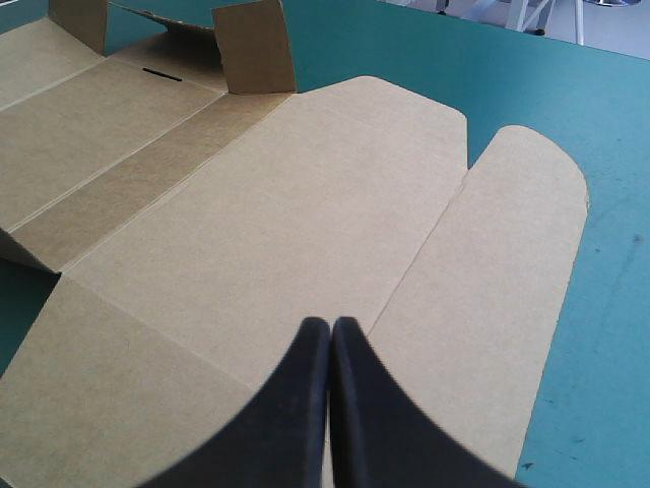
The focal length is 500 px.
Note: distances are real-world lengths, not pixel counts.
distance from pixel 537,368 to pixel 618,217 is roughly seventeen centimetres
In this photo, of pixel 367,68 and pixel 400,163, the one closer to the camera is pixel 400,163.
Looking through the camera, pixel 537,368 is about thirty centimetres away.
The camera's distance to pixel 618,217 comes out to forty centimetres.
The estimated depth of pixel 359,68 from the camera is sixty centimetres.
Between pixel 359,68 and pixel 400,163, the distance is twenty centimetres.
